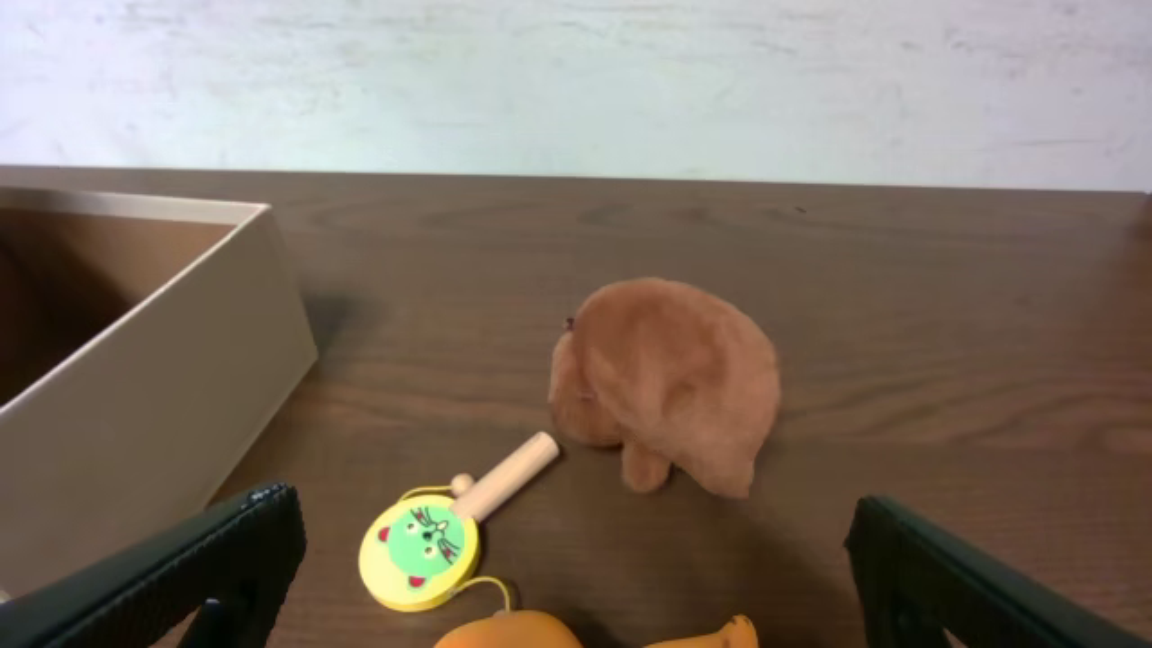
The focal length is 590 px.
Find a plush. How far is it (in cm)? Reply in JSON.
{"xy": [666, 378], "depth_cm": 24.6}
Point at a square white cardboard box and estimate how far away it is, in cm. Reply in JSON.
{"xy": [137, 420], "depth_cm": 22.8}
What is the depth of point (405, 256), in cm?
46.0
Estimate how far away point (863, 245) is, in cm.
47.6
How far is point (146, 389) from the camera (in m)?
0.230
